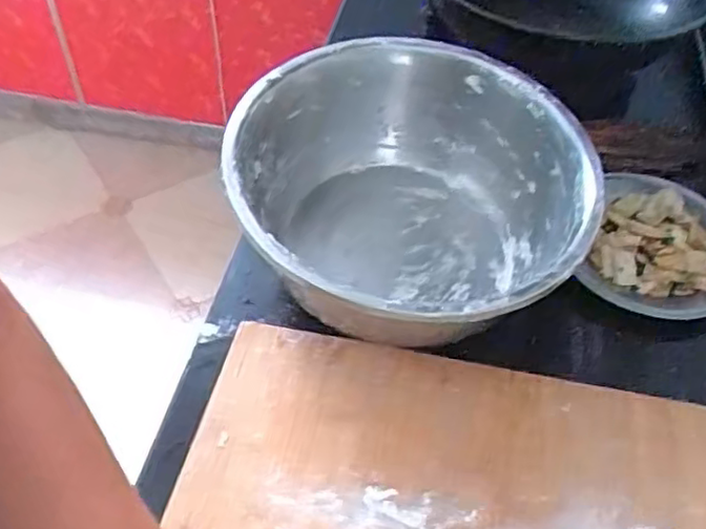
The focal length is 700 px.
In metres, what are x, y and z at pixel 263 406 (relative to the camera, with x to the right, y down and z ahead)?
(-0.079, 0.125, 0.609)

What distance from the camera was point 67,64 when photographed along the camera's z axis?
7.125 ft

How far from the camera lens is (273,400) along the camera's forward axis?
0.613m

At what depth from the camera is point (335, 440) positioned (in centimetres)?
58.3

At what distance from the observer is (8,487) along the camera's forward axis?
315mm

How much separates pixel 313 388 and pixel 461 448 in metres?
0.139

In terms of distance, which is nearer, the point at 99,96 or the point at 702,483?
the point at 702,483

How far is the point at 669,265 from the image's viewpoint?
715 mm

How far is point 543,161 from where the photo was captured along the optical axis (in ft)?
2.331

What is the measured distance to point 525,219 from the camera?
29.71 inches

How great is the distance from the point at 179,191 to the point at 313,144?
1299 millimetres

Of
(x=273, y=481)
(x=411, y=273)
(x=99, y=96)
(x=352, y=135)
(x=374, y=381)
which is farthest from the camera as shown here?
(x=99, y=96)

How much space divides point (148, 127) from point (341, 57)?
5.199 ft

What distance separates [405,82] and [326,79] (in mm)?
89

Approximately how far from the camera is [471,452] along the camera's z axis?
574mm

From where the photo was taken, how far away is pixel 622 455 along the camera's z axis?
0.577 m

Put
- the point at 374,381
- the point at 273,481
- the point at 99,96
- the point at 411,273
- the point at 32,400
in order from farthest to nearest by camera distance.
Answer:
the point at 99,96 → the point at 411,273 → the point at 374,381 → the point at 273,481 → the point at 32,400

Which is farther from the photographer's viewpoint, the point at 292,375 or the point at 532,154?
the point at 532,154

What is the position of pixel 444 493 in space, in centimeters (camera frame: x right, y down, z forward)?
(7.3, 18.1, 55.0)

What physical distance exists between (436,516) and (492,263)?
28.9 centimetres

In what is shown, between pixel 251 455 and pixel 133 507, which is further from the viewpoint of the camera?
pixel 251 455

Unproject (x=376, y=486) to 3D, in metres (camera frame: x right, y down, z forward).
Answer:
(0.019, 0.177, 0.554)

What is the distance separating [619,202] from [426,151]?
227 mm
